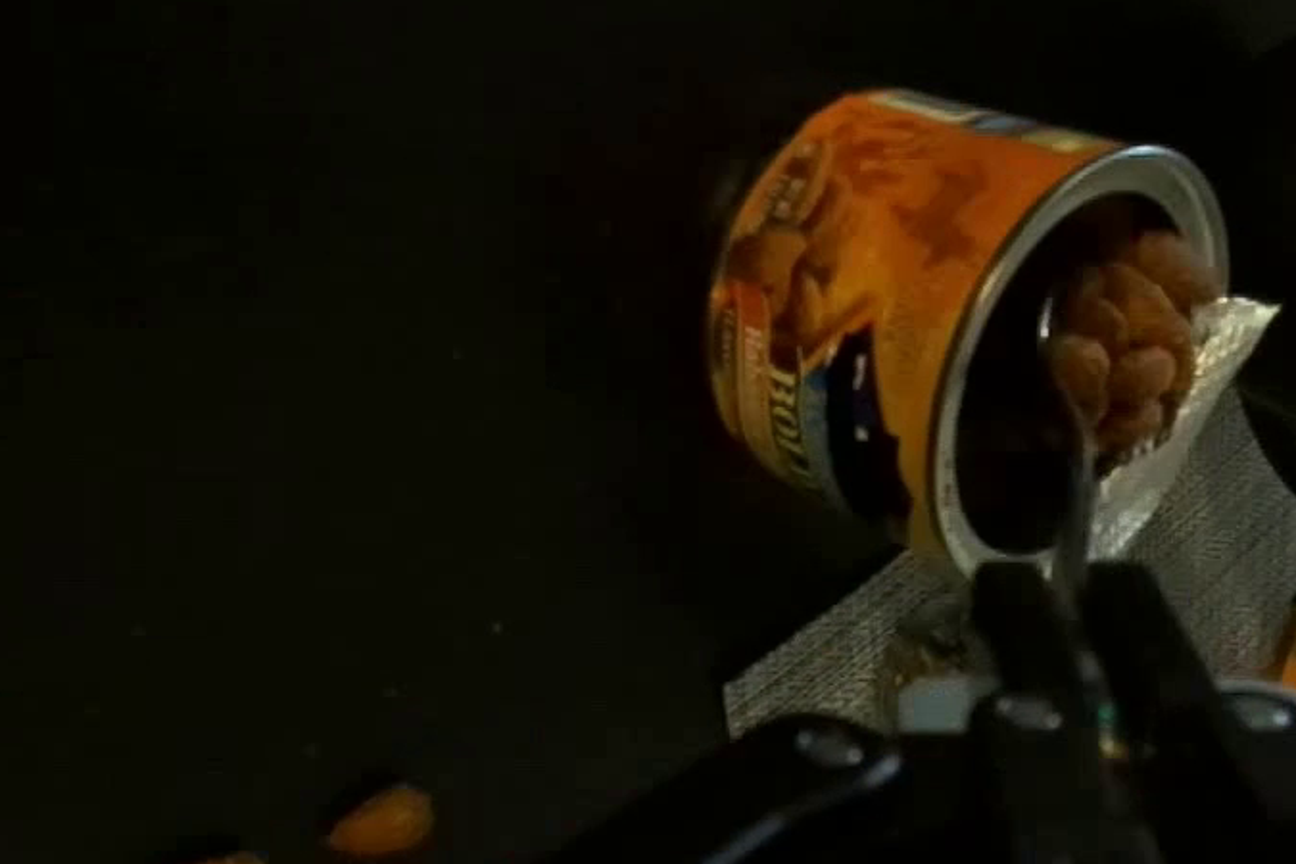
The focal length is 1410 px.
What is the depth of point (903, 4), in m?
0.275
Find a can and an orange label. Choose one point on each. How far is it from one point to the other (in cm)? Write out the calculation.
Can: at (880, 269), depth ≈ 21.4 cm
Orange label: at (907, 183), depth ≈ 21.8 cm
Gap in the image plane ≈ 1.5 cm
Depth gap = 21.8 − 21.4 = 0.4 cm
Distance = √(gap in the image plane² + depth gap²) = √(1.5² + 0.4²) = 1.6 cm
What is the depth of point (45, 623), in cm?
20.3
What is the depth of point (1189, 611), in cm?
47.0
